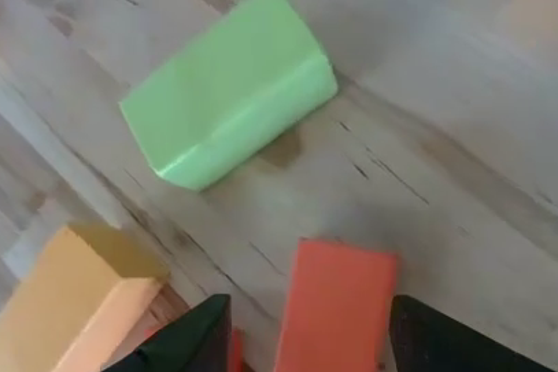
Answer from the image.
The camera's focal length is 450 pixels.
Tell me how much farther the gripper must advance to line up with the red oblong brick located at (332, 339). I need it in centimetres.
1.2 cm
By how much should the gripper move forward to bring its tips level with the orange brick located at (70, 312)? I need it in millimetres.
26 mm
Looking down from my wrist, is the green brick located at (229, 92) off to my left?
yes
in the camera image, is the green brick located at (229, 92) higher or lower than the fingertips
higher
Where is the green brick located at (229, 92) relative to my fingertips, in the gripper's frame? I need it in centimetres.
2.4 cm left, 5.2 cm up and 3.6 cm forward
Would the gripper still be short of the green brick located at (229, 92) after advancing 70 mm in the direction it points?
no
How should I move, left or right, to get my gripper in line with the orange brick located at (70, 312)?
left
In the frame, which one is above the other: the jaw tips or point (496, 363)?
the jaw tips
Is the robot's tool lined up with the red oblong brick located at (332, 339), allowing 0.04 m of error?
yes
